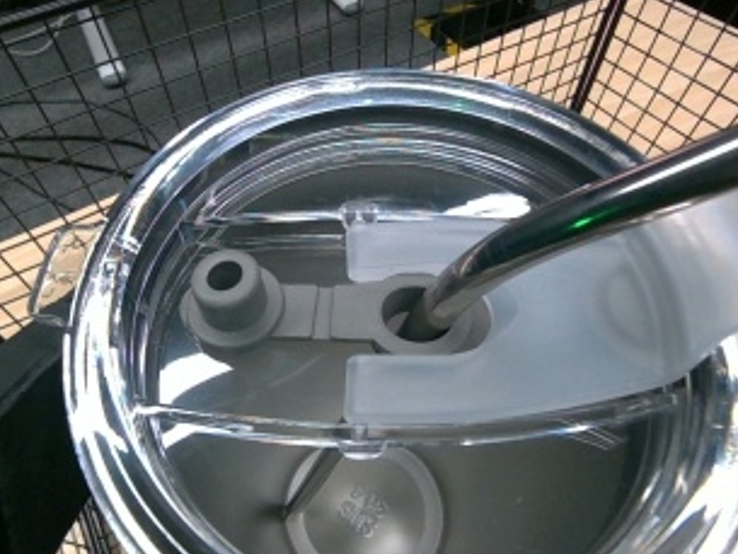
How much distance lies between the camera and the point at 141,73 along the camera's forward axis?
1462 mm

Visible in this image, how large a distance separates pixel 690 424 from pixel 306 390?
0.183 feet

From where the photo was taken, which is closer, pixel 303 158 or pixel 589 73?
pixel 303 158

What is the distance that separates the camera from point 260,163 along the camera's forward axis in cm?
11.8

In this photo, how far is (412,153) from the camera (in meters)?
0.129

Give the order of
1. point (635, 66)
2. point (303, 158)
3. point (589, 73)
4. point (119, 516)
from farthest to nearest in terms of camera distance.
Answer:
point (635, 66) > point (589, 73) > point (303, 158) > point (119, 516)

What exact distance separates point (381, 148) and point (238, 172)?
0.116ft

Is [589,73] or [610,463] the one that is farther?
[589,73]

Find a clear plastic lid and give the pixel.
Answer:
(197,146)

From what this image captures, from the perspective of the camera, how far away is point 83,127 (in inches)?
52.73

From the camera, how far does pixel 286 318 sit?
0.279 feet

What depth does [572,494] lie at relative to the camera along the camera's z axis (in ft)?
0.267

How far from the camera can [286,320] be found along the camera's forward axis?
0.085 m

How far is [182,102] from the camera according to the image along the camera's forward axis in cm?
138.7

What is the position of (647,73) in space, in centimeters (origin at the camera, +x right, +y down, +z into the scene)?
(22.0, -16.1, 42.5)

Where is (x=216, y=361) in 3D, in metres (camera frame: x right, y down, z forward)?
(-0.025, 0.014, 0.085)

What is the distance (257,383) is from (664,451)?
61 mm
